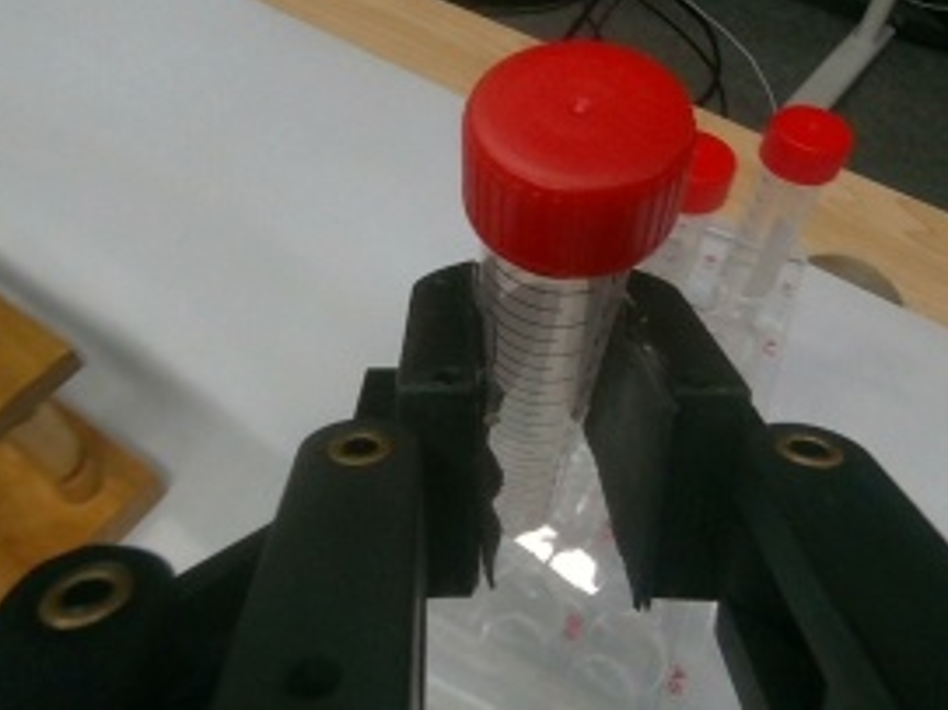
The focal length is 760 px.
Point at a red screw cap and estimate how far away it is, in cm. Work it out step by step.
Position in the image: (806, 138)
Edges: (769, 127), (841, 163)
Apparent size = √((841 − 769)² + (163 − 127)²) = 80 px
True size ≈ 1.9 cm
Depth = focal length × true size / apparent size = 760 × 1.9 / 80 = 18.1 cm
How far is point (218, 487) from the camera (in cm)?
26.4
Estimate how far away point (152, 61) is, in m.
0.42
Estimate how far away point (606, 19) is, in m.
1.61
